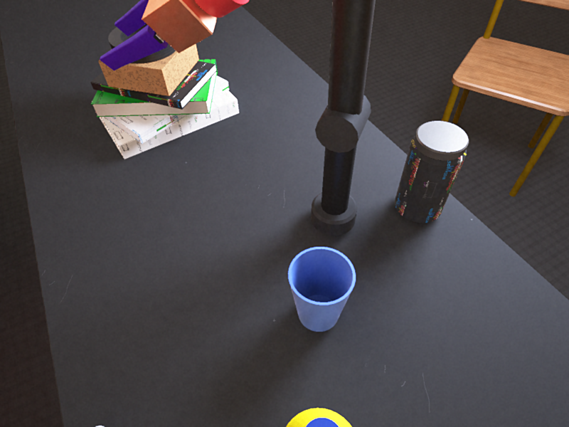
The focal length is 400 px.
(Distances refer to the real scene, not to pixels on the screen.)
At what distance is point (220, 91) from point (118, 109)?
0.197 m

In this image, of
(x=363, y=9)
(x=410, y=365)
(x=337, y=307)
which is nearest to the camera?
(x=363, y=9)

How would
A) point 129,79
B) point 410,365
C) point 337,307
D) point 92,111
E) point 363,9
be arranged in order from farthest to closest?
point 92,111 > point 129,79 > point 410,365 > point 337,307 > point 363,9

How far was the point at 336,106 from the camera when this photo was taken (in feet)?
1.470

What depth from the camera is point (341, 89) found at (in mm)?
429

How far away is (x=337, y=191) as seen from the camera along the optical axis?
21.61 inches

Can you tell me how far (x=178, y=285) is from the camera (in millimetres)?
560

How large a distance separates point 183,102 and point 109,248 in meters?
0.277

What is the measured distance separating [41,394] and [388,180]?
1304mm

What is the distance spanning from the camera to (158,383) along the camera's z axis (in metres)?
0.475

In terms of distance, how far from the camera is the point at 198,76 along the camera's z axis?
2.399 feet

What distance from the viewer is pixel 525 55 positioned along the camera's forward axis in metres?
1.668

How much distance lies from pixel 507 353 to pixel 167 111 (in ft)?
2.121

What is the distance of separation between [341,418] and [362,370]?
151 mm

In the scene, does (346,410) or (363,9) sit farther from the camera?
(346,410)

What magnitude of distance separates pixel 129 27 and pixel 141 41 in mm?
104

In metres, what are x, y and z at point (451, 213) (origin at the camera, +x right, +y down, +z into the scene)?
(0.264, 0.001, 0.630)

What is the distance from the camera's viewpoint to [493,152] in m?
1.968

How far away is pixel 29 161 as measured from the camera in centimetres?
73.5

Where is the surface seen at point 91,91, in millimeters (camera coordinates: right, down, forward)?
(-423, -267, 876)

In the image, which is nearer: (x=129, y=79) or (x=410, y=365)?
(x=410, y=365)

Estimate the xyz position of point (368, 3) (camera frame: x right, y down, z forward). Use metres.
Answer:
(0.076, -0.191, 0.364)
